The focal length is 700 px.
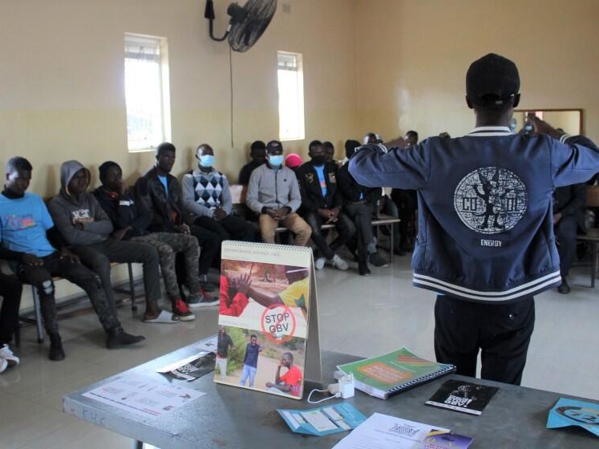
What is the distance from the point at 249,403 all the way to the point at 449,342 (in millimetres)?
700

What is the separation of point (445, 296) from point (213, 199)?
460 cm

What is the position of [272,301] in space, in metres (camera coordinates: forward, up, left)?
(1.86, -0.20, 0.07)

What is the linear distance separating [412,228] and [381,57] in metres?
2.72

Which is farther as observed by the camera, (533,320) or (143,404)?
(533,320)

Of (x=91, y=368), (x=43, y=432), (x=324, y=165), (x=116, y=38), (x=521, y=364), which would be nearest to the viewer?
(x=521, y=364)

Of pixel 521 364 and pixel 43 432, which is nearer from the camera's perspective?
pixel 521 364

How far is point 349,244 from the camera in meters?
7.51

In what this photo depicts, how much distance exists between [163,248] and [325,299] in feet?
4.73

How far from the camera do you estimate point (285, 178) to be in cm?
700

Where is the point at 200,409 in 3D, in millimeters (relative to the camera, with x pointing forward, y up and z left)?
(1759, -463, 247)

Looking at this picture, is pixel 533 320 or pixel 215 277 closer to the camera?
pixel 533 320

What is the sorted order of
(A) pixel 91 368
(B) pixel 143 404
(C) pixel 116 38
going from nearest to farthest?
(B) pixel 143 404, (A) pixel 91 368, (C) pixel 116 38

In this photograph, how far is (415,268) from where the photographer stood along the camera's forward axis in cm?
213

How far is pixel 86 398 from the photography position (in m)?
1.84

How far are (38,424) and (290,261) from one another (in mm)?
2287

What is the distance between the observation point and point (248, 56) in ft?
25.0

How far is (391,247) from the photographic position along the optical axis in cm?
737

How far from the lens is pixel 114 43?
606cm

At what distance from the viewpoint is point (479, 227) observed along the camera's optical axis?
1998mm

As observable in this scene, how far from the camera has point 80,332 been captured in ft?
16.6

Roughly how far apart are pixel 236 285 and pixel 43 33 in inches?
168

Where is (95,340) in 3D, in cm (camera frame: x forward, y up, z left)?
(488, -81, 142)
